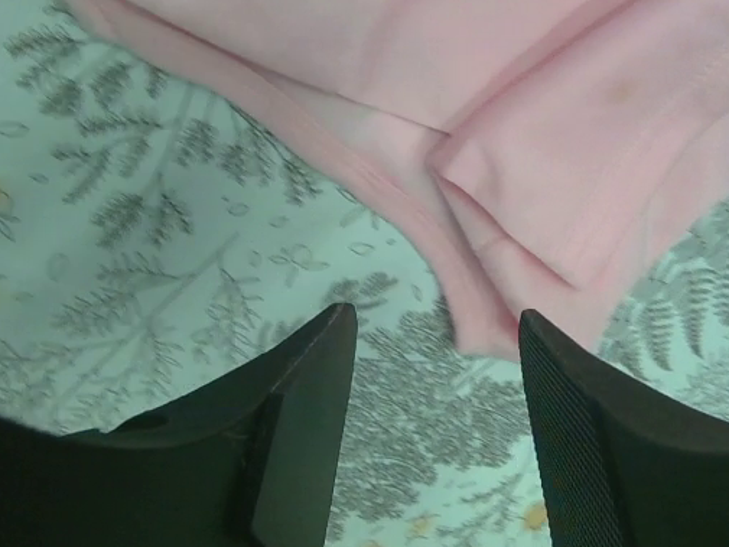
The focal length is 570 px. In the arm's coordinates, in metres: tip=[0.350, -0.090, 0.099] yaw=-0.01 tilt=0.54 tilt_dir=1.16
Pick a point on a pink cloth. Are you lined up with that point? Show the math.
Pink cloth: pixel (540, 80)
Going straight down, the gripper lands at: (387, 218)
Offset right in the image ≈ 0.058 m
Offset up in the image ≈ 0.053 m
Image right, in the arm's axes = (cos(yaw), sin(yaw)) = (cos(-0.01), sin(-0.01)) = (1.000, -0.010)
Image up, in the arm's axes = (-sin(yaw), cos(yaw)) = (0.010, 1.000)
Move = offset right · image right + offset up · image up = 0.058 · (1.000, -0.010) + 0.053 · (0.010, 1.000) = (0.059, 0.052) m
Target = tip + move = (0.350, -0.090) + (0.059, 0.052) = (0.409, -0.038) m
Length of the move = √(0.059² + 0.052²) = 0.079 m
Lined up (within 0.02 m)? 0.079 ≥ 0.02, so no
